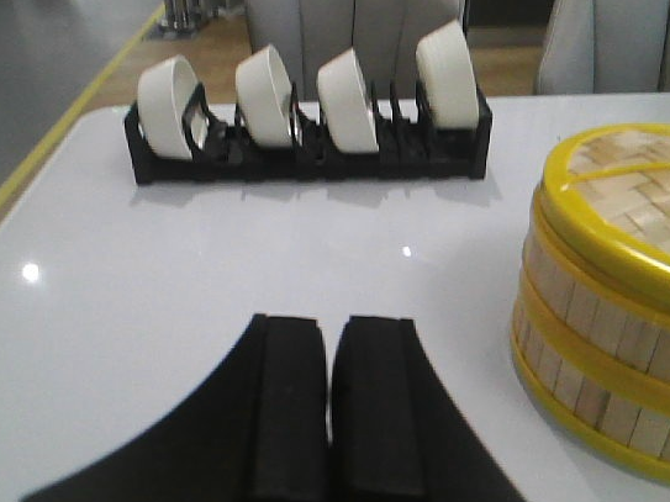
- If I drew a straight line from the point at x=449, y=32 to the point at x=57, y=487, how long would it be? Use cm. No need to be exact. Spell it out.
- Sixty-six centimetres
- The point at x=449, y=32 or the point at x=423, y=466, which one's closer?
- The point at x=423, y=466
- Estimate the distance from the camera to the point at x=384, y=176. Use cm. No need to be exact. Spell it out.
- Sixty-nine centimetres
- Determine the distance from the point at x=184, y=349 to the point at x=316, y=49. Use cm. No need to be exact. Spell it out.
- One hundred eighteen centimetres
- How far does the point at x=384, y=176 sit from the point at x=537, y=175? Use cm. No need to be exact. Spell it out.
- Eighteen centimetres
